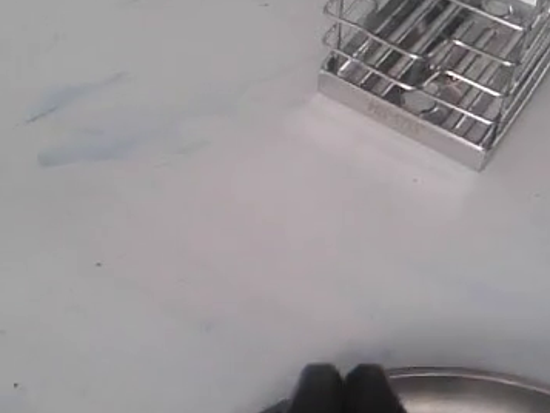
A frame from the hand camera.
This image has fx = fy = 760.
- Tell me how far into the scene the spot at (395, 59) sits, measured from the camera. I need it in mm. Answer in a sentence.
- The image puts the spot at (395, 59) at a depth of 408 millimetres.
- Need depth of the spot at (324, 125) from the camera. I need it in mm. Answer in a sentence.
- Relative to the camera, the spot at (324, 125) sits at a depth of 386 millimetres.
- Who is nearer to the camera, the spot at (117, 287) or the spot at (355, 141)? Answer in a sentence.
- Between the spot at (117, 287) and the spot at (355, 141), the one that comes first in depth is the spot at (117, 287).
- What is the distance between the camera and the spot at (481, 359)? I need it in mm. Answer in a sentence.
- From the lens, the spot at (481, 359) is about 303 millimetres away.
